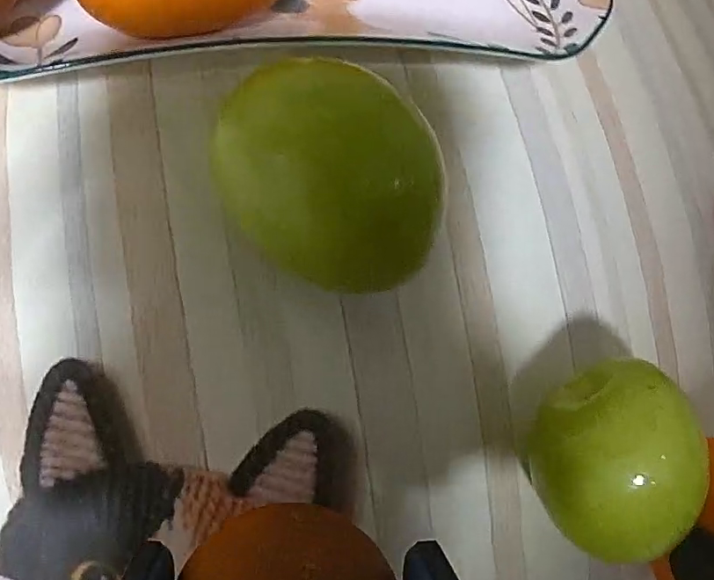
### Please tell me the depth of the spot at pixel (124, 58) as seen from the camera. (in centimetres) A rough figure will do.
About 12 cm from the camera.

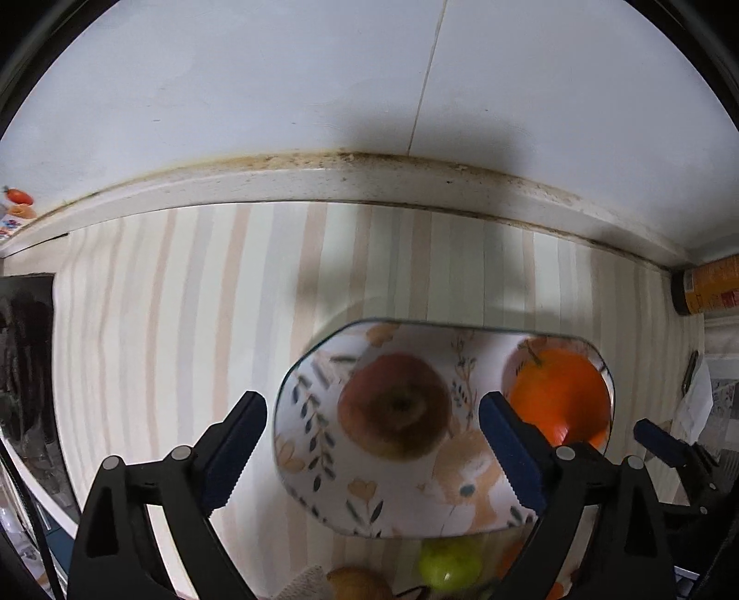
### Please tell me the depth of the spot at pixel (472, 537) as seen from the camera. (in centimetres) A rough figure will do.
About 18 cm from the camera.

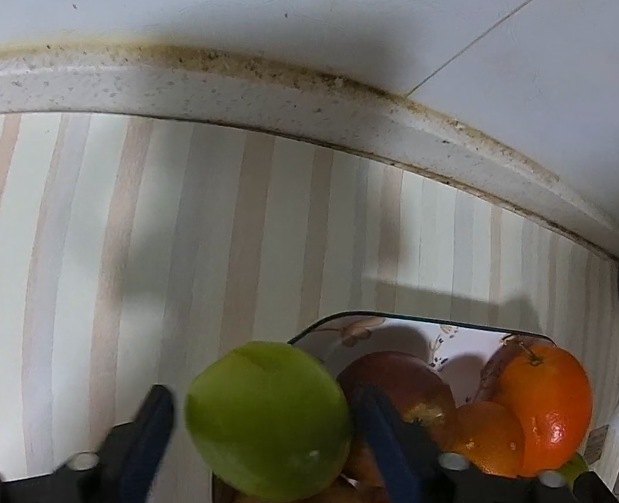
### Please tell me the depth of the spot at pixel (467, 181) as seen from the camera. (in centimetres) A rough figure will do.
About 22 cm from the camera.

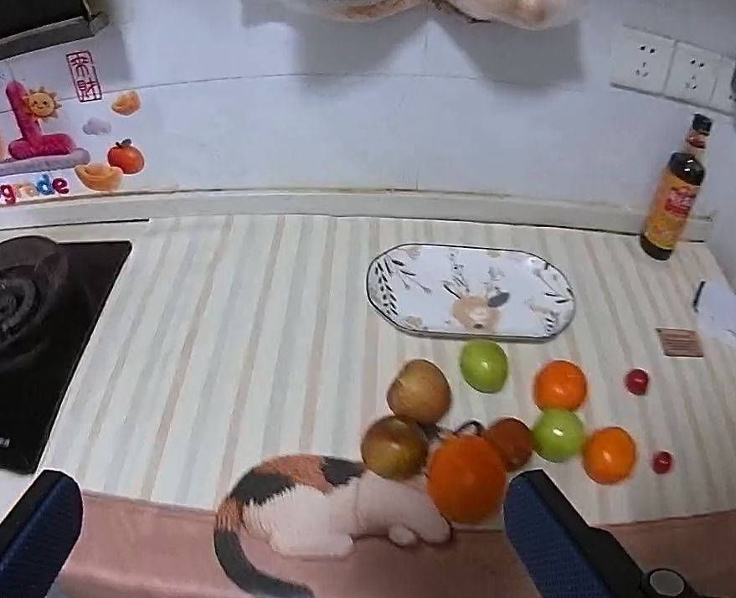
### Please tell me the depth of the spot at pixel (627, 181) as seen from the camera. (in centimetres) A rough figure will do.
About 72 cm from the camera.

